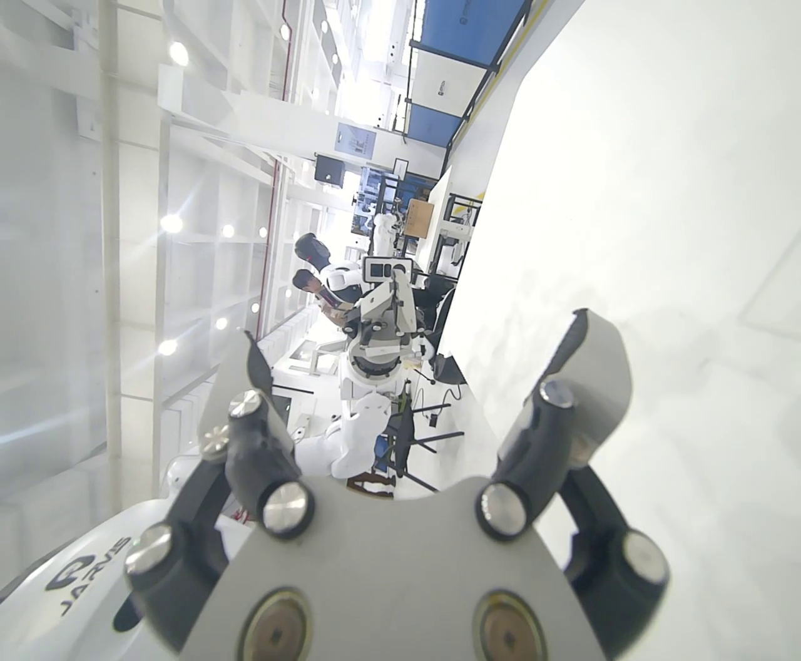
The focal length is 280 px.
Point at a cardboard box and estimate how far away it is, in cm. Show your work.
Position in the image: (418, 216)
Edge pixels: (414, 236), (422, 201)
Size in the image = sqrt((422 - 414)^2 + (236 - 201)^2) = 36 px
Real size ≈ 22.4 cm
Depth = focal length * real size / size in the image = 280 * 22.4 / 36 = 174.2 cm
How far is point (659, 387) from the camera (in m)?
0.178
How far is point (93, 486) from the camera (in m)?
3.342
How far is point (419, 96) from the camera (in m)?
3.951
